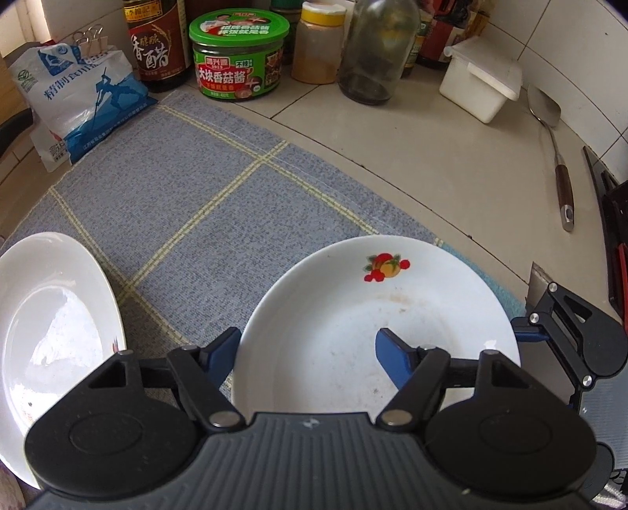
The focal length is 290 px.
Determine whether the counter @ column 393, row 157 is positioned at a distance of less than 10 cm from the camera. No.
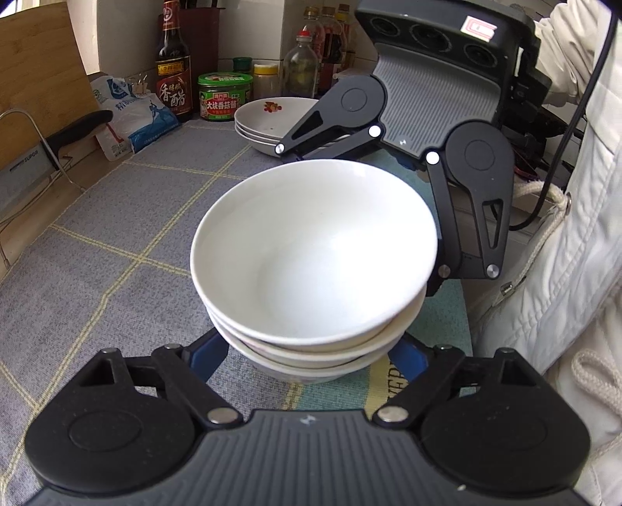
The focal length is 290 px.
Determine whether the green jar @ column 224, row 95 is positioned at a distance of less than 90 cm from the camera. Yes.
